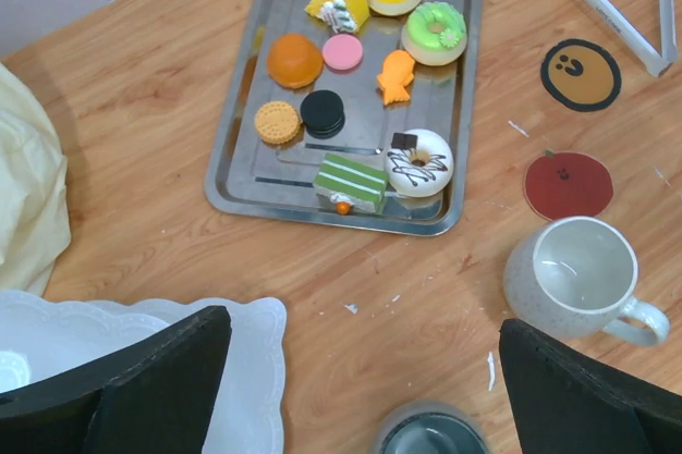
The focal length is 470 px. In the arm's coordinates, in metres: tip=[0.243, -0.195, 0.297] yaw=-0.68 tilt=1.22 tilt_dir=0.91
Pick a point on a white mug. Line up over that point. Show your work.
White mug: pixel (570, 268)
Going straight down, the gripper lands at: (386, 394)
Error right in the image ≈ 0.167 m
Error up in the image ≈ 0.111 m
Image right, in the arm's axes = (cos(yaw), sin(yaw)) = (cos(-0.68), sin(-0.68)) = (0.778, -0.629)
Image up, in the arm's axes = (-sin(yaw), cos(yaw)) = (0.629, 0.778)
Move = error right × image right + error up × image up = 0.167 × (0.778, -0.629) + 0.111 × (0.629, 0.778) = (0.200, -0.019) m
Goal = tip + move = (0.243, -0.195) + (0.200, -0.019) = (0.443, -0.214) m
Distance to move = √(0.200² + (-0.019)²) = 0.201 m
Lined up to begin with (within 0.02 m)? 0.201 ≥ 0.02, so no
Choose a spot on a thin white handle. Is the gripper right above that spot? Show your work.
Thin white handle: pixel (637, 309)
Going straight down, the gripper lands at: (386, 394)
Error right in the image ≈ 0.190 m
Error up in the image ≈ 0.057 m
Image right, in the arm's axes = (cos(yaw), sin(yaw)) = (cos(-0.68), sin(-0.68)) = (0.778, -0.629)
Image up, in the arm's axes = (-sin(yaw), cos(yaw)) = (0.629, 0.778)
Move = error right × image right + error up × image up = 0.190 × (0.778, -0.629) + 0.057 × (0.629, 0.778) = (0.184, -0.075) m
Goal = tip + move = (0.243, -0.195) + (0.184, -0.075) = (0.427, -0.270) m
Distance to move = √(0.184² + (-0.075)²) = 0.199 m
Lined up (within 0.02 m)? 0.199 ≥ 0.02, so no
